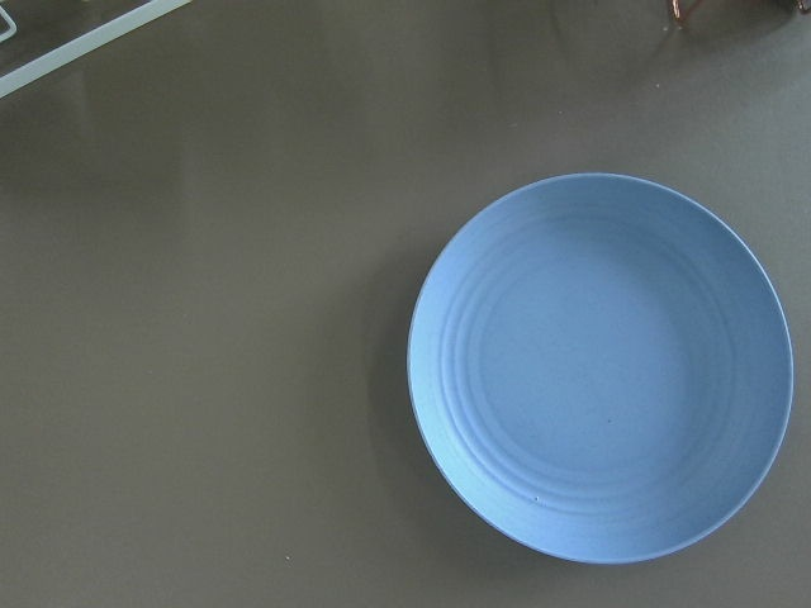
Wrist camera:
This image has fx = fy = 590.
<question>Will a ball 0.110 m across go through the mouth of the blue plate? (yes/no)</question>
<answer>yes</answer>
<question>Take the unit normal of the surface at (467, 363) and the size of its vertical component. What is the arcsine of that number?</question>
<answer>78 deg</answer>
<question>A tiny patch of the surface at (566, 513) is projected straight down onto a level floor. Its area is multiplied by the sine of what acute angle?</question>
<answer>63 deg</answer>
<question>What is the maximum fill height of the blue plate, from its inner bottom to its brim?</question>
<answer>0.024 m</answer>
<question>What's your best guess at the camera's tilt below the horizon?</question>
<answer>83 deg</answer>
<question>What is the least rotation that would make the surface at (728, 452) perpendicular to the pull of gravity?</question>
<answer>28 deg</answer>
